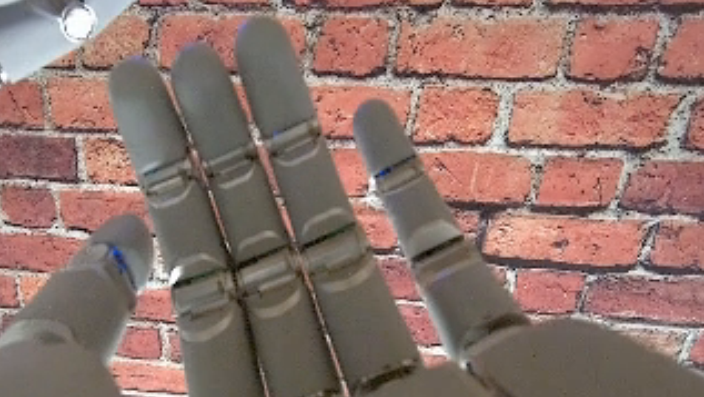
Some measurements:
**How much distance lies between the spot at pixel (16, 149) and the brick wall seen at (647, 118), point to point?**
79.4 cm or so.

**Is the spot at pixel (316, 69) less than 100 cm out from the lens? (Y/N)**
Y

**From this vantage point, how far off is the brick wall seen at (647, 118)?**
It's 68.4 cm away.

